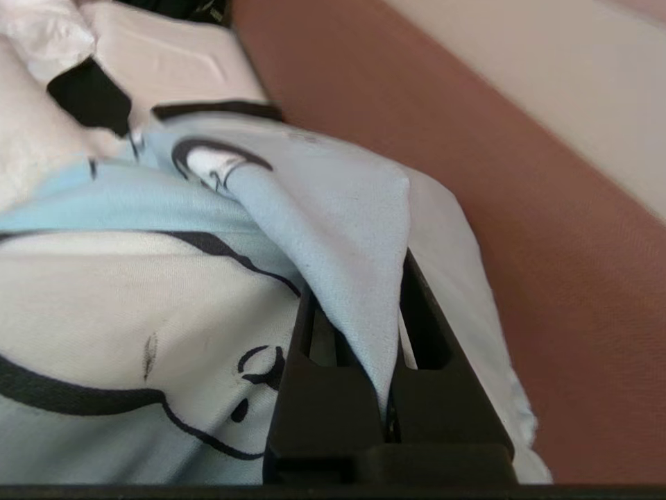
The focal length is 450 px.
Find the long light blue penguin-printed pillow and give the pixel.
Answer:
[91, 312]

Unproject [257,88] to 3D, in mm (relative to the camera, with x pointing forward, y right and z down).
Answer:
(1166, -198, -422)

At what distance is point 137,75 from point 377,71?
613 millimetres

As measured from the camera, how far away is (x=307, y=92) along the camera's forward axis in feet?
2.85

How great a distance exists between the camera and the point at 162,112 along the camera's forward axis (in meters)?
0.84

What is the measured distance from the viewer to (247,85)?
116.0cm

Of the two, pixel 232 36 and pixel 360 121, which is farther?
pixel 232 36

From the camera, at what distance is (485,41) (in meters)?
0.48

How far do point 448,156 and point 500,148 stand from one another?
7.4cm

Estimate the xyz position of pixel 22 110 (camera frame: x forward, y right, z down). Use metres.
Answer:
(0.569, -0.402, -0.180)

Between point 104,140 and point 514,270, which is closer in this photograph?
point 514,270

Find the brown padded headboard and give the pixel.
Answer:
(506, 230)

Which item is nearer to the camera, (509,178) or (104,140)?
(509,178)

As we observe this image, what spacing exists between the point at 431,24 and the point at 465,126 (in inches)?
6.05

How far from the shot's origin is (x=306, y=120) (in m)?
0.87

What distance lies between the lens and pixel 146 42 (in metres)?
1.12

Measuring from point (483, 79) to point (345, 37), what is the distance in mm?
346

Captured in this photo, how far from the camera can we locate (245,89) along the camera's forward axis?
1139 mm

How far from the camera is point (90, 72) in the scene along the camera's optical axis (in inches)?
31.55
